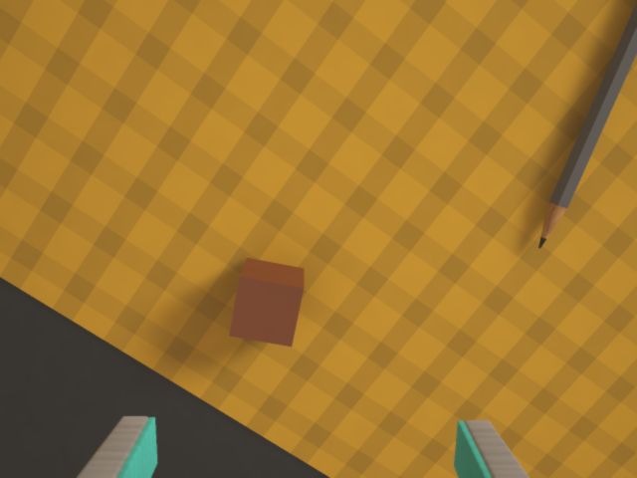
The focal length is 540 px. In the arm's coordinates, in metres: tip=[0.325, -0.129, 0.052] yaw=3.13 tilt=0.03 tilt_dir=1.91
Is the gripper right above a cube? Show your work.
Cube: pixel (268, 302)
Going straight down, the gripper lands at: (306, 267)
Error right in the image ≈ -0.016 m
Error up in the image ≈ -0.007 m
Image right, in the arm's axes = (cos(yaw), sin(yaw)) = (cos(3.13), sin(3.13)) = (-1.000, 0.012)
Image up, in the arm's axes = (-sin(yaw), cos(yaw)) = (-0.012, -1.000)
Move = error right × image right + error up × image up = -0.016 × (-1.000, 0.012) + (-0.007) × (-0.012, -1.000) = (0.016, 0.007) m
Target = tip + move = (0.325, -0.129) + (0.016, 0.007) = (0.341, -0.122) m
Length of the move = √(0.016² + 0.007²) = 0.017 m
Lined up (within 0.02 m)? 0.017 < 0.02, so yes
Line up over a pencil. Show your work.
Pencil: pixel (592, 126)
Going straight down, the gripper lands at: (306, 267)
Error right in the image ≈ 0.119 m
Error up in the image ≈ 0.065 m
Image right, in the arm's axes = (cos(yaw), sin(yaw)) = (cos(3.13), sin(3.13)) = (-1.000, 0.012)
Image up, in the arm's axes = (-sin(yaw), cos(yaw)) = (-0.012, -1.000)
Move = error right × image right + error up × image up = 0.119 × (-1.000, 0.012) + 0.065 × (-0.012, -1.000) = (-0.120, -0.064) m
Target = tip + move = (0.325, -0.129) + (-0.120, -0.064) = (0.205, -0.193) m
Length of the move = √((-0.120)² + (-0.064)²) = 0.136 m
Lined up already (within 0.02 m)? 0.136 ≥ 0.02, so no
